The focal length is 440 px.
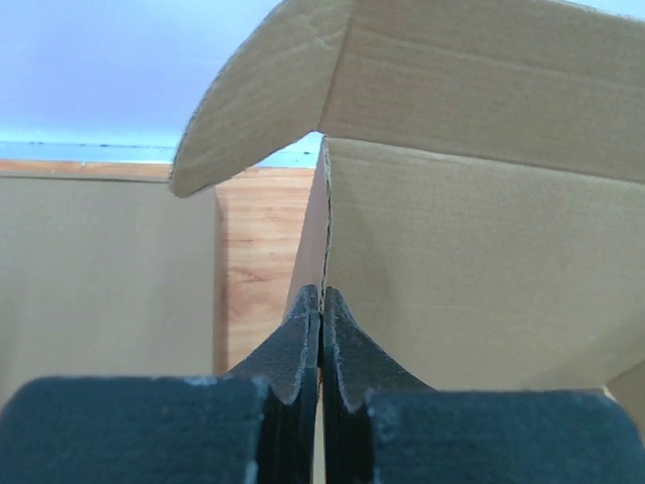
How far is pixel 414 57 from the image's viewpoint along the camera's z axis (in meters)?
0.119

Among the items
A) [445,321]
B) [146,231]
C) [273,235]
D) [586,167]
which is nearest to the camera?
[586,167]

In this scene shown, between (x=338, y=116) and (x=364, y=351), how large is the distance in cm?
7.4

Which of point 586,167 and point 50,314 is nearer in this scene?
point 586,167

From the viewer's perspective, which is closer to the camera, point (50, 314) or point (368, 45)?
point (368, 45)

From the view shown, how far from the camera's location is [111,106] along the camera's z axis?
0.433 meters

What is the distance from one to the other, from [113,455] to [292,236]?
428mm

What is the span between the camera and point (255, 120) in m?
0.118

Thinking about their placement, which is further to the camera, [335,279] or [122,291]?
[122,291]

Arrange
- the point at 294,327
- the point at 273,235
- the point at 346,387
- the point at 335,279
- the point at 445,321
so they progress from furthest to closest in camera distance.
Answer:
the point at 273,235, the point at 445,321, the point at 335,279, the point at 294,327, the point at 346,387

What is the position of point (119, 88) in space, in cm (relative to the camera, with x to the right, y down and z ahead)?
(-19.3, -14.6, 41.4)

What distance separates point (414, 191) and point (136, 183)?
29.8 centimetres

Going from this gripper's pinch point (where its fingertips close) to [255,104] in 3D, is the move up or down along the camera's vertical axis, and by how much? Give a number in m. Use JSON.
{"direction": "up", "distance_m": 0.055}

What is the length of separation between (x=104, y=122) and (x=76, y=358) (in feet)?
0.845

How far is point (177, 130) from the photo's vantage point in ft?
1.562

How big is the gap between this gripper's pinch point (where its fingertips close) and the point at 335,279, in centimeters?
4.0

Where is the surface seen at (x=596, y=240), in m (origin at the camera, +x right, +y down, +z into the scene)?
(0.119, -0.001, 0.187)

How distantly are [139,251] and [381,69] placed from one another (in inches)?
11.36

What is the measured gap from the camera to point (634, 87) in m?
0.127

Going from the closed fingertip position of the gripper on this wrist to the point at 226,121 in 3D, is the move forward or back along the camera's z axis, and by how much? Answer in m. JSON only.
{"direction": "back", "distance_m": 0.036}

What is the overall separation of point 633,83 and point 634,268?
113 mm

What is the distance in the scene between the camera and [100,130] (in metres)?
0.459

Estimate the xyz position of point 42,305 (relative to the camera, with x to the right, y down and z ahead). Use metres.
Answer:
(-0.205, 0.046, 0.317)

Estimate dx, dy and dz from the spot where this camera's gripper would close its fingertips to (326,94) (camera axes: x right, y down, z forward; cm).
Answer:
(0.1, -6.2, -2.3)

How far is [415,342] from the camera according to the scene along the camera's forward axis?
9.23 inches

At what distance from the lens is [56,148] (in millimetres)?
463

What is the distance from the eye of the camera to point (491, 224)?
17.5cm
